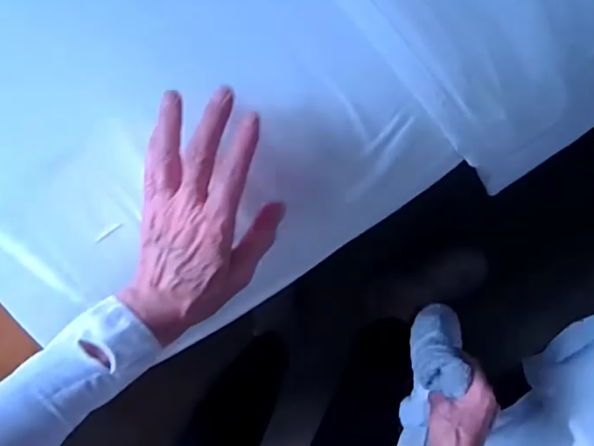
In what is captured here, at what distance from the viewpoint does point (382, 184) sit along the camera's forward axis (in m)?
0.438

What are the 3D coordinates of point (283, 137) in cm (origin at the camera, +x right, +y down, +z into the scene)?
(-0.9, -6.3, 40.0)

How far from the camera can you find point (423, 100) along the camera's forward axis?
38.7 cm

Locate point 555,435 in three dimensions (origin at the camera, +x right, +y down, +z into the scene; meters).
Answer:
(0.361, 0.275, 0.633)

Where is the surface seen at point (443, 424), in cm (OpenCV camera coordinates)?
(14.5, 19.0, 48.2)

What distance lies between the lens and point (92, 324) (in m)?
0.332

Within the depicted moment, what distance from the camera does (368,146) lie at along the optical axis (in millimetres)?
408

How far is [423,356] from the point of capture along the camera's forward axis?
52.3 centimetres

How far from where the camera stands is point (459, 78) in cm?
37.3

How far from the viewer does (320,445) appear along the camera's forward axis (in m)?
0.682

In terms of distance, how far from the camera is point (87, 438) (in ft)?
3.416

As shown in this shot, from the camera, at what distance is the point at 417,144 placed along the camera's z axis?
416mm
